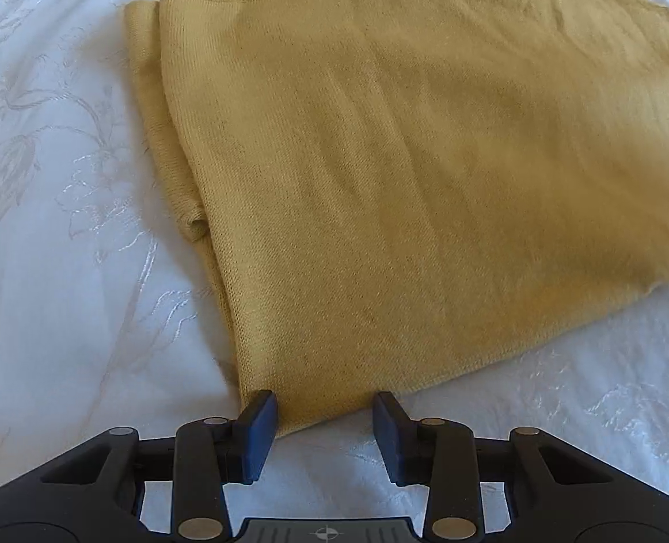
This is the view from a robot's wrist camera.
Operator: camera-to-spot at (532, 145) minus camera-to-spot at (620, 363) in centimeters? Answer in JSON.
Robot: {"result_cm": 3.1}
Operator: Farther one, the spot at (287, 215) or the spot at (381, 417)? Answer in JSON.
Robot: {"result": "spot at (287, 215)"}
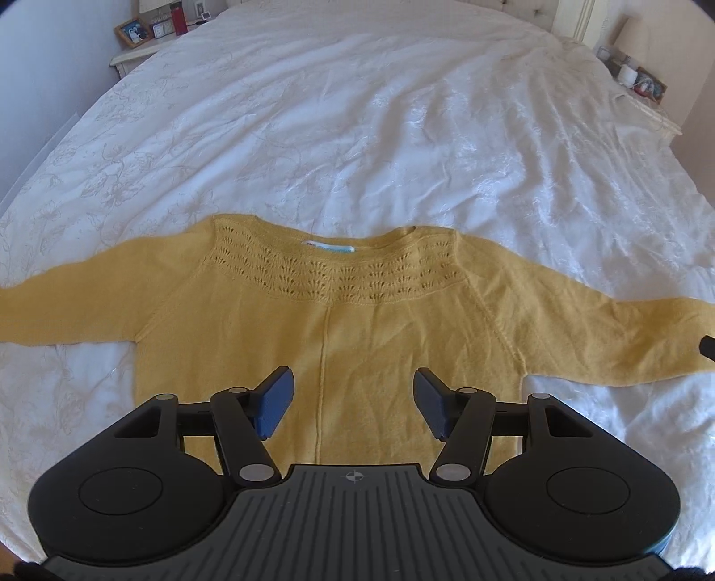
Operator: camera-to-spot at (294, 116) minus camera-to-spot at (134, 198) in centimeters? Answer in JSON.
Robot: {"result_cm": 8.6}
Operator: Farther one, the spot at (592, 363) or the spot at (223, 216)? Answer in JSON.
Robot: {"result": "spot at (223, 216)"}
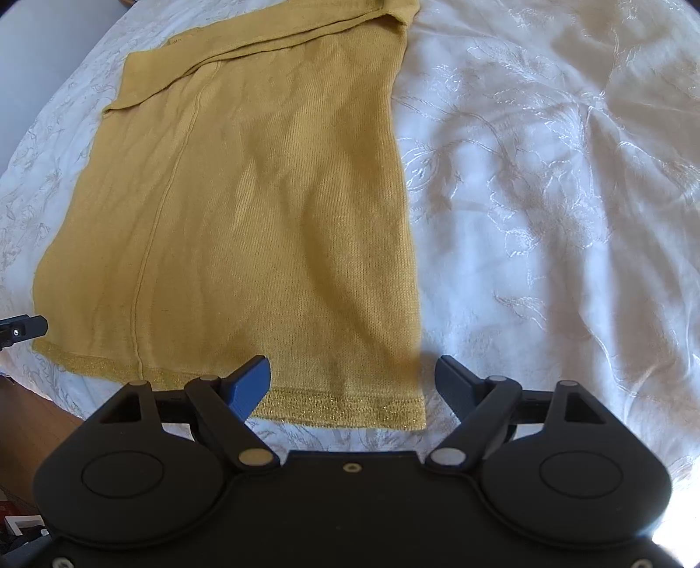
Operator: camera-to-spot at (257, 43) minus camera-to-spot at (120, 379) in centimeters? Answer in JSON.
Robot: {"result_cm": 8.3}
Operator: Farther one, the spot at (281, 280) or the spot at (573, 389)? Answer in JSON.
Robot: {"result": "spot at (281, 280)"}
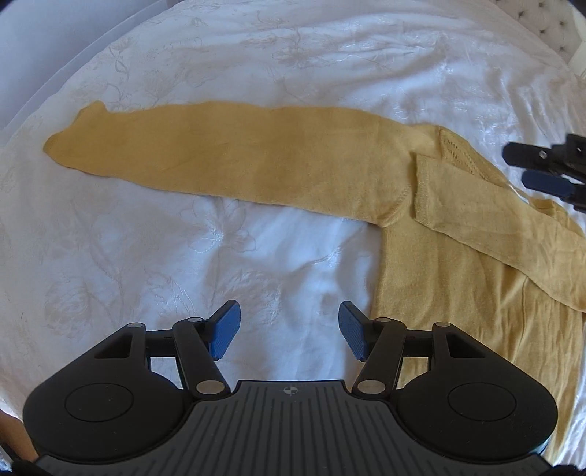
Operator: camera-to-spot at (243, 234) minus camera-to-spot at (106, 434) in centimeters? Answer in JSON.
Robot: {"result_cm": 19.7}
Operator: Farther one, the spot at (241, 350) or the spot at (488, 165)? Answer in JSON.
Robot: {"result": "spot at (488, 165)"}
